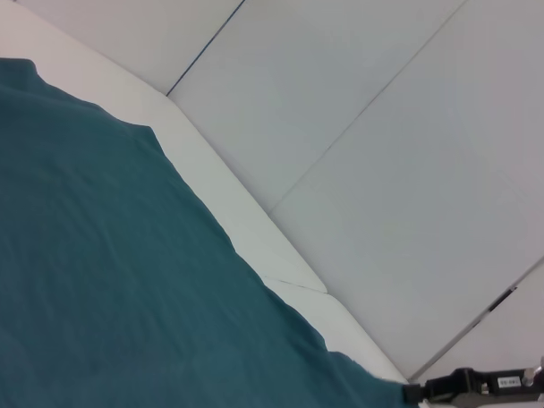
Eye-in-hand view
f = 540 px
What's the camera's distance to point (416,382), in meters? 0.81 meters
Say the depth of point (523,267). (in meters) 0.77 meters
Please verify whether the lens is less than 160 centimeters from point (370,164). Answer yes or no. Yes
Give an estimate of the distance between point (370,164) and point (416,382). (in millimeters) 351 millimeters
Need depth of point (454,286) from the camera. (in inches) 32 inches
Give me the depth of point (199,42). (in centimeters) 113 centimeters
